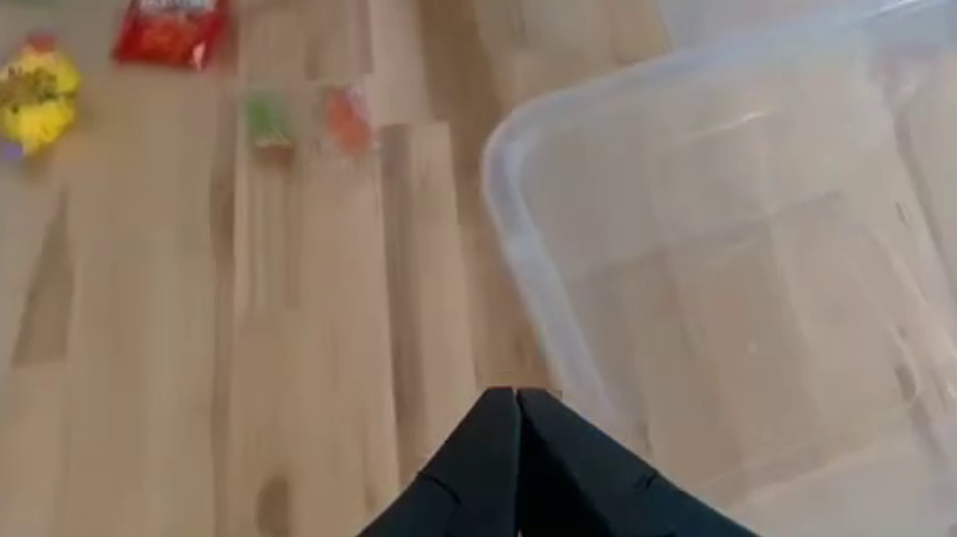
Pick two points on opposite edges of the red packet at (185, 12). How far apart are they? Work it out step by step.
True span ≈ 7.0 cm
Opposite edges: (129, 6), (227, 17)
Span in pixels = sqrt((227 - 129)^2 + (17 - 6)^2) = 99 px
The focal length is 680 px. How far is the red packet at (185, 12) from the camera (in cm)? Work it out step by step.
Depth = focal length * true span / span in pixels = 680 * 7.0 / 99 = 48.1 cm
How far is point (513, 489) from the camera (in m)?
0.071
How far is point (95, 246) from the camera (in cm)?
40.6
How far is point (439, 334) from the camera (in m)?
0.380
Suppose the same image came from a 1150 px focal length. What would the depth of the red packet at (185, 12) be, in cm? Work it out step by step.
Depth = focal length * true span / span in pixels = 1150 * 7.0 / 99 = 81.3 cm
